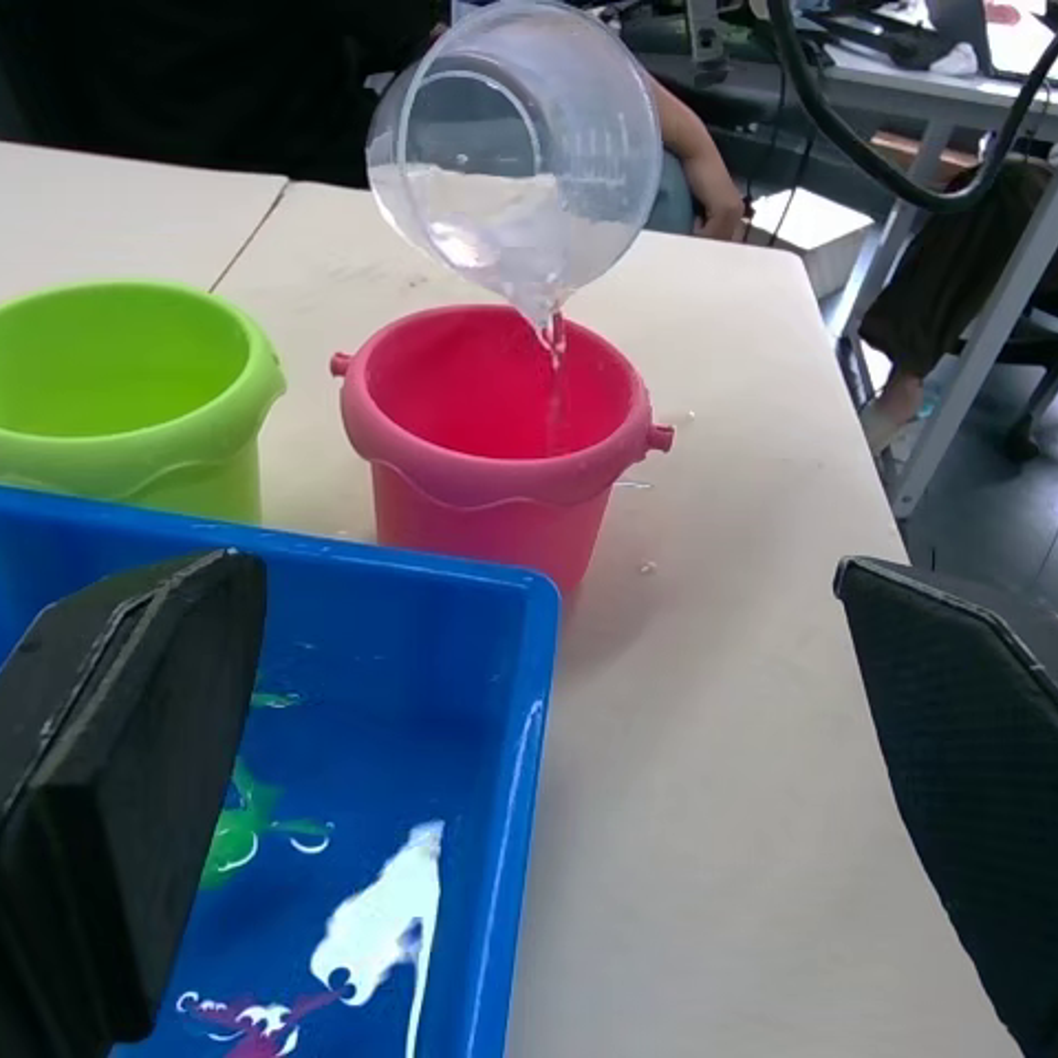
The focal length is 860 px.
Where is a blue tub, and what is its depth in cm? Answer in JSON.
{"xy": [382, 799], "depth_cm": 27.2}
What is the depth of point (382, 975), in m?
0.230
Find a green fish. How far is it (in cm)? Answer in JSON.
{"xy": [239, 827], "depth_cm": 25.9}
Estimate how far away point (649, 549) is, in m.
0.409
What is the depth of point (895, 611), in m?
0.089
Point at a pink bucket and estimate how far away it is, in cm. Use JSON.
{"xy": [483, 474], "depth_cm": 28.8}
